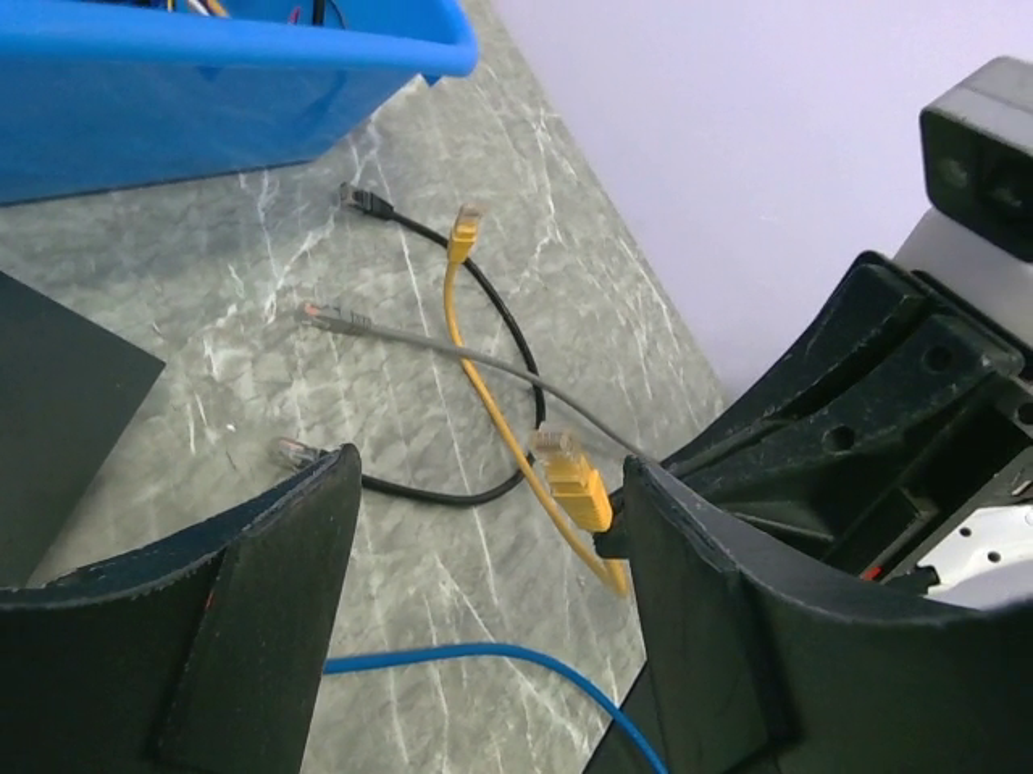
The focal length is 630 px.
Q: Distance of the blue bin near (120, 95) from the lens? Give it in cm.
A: 22.7 centimeters
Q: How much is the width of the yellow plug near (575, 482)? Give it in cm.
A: 1.4 centimeters
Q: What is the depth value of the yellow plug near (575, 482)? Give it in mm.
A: 178 millimeters
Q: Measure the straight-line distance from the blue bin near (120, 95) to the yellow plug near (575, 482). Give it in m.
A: 0.214 meters
